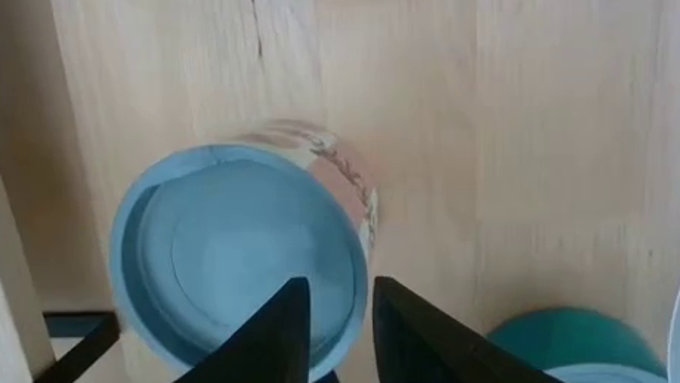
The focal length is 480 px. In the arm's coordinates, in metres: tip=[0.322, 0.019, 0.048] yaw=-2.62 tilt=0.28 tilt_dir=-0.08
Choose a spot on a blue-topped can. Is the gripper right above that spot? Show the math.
Blue-topped can: at (235, 249)
Going straight down, the gripper lands at: (340, 290)
Error right in the image ≈ -0.026 m
Error up in the image ≈ 0.008 m
Image right, in the arm's axes = (cos(yaw), sin(yaw)) = (cos(-2.62), sin(-2.62)) = (-0.867, -0.498)
Image up, in the arm's axes = (-sin(yaw), cos(yaw)) = (0.498, -0.867)
Move = error right × image right + error up × image up = -0.026 × (-0.867, -0.498) + 0.008 × (0.498, -0.867) = (0.027, 0.006) m
New position = tip + move = (0.322, 0.019) + (0.027, 0.006) = (0.349, 0.025) m
Length of the move = √(0.027² + 0.006²) = 0.028 m
Lined up (within 0.02 m)? 0.028 ≥ 0.02, so no
